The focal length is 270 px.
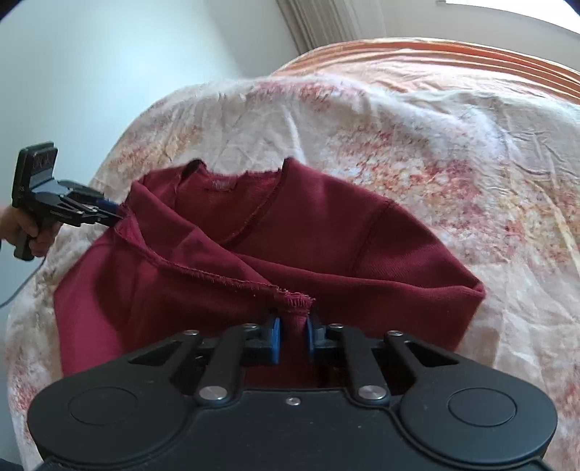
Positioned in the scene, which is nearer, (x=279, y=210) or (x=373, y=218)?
(x=373, y=218)

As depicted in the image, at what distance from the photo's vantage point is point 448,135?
212 mm

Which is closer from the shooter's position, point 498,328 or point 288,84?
point 498,328

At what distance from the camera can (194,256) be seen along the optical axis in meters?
0.234

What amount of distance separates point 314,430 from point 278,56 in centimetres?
236.6

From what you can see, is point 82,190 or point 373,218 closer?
point 373,218

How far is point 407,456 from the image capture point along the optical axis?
1.43 inches

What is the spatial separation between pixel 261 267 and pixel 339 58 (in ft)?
3.121

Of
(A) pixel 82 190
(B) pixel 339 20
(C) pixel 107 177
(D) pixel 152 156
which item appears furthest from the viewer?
(B) pixel 339 20

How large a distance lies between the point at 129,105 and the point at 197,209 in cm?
134.9

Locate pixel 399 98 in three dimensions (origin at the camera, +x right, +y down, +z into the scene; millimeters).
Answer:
(133, -192, 286)

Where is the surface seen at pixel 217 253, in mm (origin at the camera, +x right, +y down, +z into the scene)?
(-64, 3, 222)

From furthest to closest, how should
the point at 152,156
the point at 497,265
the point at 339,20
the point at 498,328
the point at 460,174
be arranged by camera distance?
1. the point at 339,20
2. the point at 152,156
3. the point at 460,174
4. the point at 497,265
5. the point at 498,328

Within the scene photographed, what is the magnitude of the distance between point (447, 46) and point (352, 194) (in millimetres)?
908

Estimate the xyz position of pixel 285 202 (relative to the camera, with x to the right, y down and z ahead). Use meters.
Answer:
(-0.007, -0.039, 0.222)

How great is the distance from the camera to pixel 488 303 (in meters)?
0.130

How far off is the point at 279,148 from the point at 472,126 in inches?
8.48

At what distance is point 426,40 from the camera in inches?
27.00

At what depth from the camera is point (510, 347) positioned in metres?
0.113

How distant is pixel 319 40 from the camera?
1.724m

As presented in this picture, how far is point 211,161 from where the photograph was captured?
1.091 feet

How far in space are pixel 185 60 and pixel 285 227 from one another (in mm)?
1678

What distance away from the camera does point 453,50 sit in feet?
1.969
